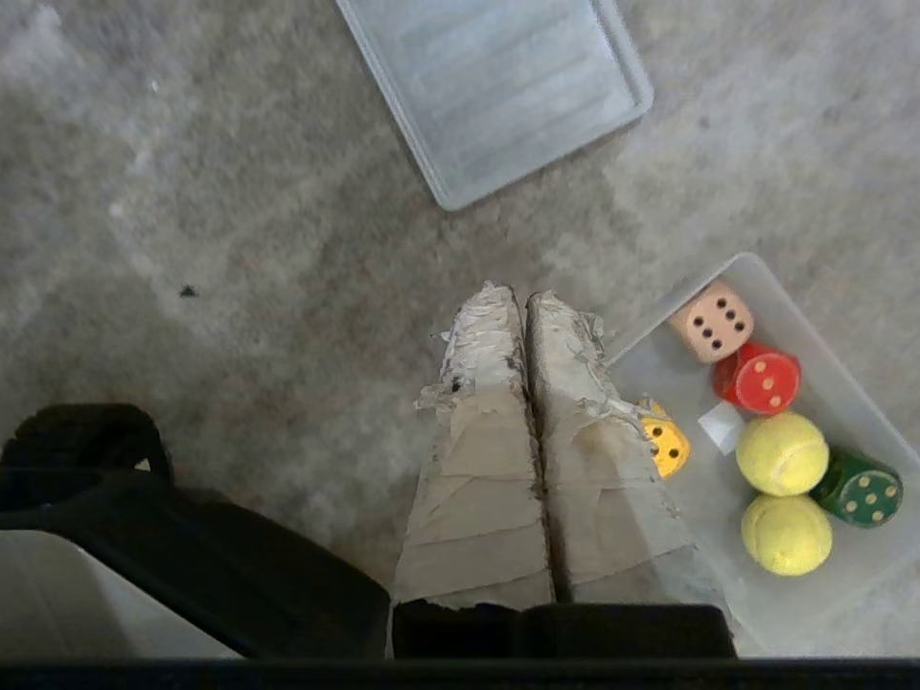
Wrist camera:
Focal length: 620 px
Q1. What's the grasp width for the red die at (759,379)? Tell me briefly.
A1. Somewhere near 61 millimetres.

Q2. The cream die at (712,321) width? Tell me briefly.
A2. About 51 millimetres.

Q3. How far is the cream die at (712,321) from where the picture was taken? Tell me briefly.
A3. Close to 446 millimetres.

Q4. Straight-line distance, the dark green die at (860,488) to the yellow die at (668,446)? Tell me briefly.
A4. Estimated: 149 millimetres.

